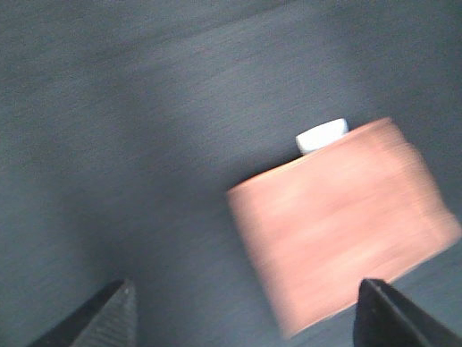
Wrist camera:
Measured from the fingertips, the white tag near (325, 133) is 0.323 m away.
